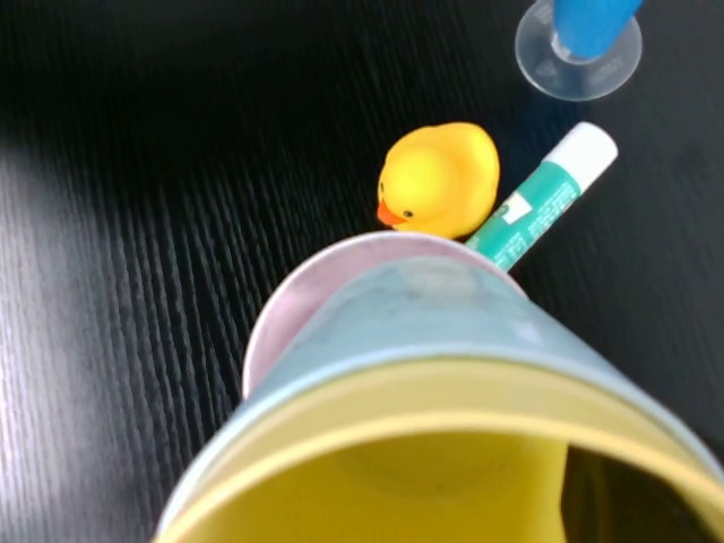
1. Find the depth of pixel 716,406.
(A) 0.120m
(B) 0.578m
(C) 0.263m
(C) 0.263m
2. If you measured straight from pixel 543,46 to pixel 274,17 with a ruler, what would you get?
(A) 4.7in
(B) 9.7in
(A) 4.7in
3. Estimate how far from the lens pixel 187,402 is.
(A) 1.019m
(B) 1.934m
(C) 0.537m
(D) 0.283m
(D) 0.283m
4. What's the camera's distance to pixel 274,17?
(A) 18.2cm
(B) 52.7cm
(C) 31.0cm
(C) 31.0cm
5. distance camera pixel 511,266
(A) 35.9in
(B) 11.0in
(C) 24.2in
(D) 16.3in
(B) 11.0in
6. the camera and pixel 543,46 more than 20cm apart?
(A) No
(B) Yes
(B) Yes
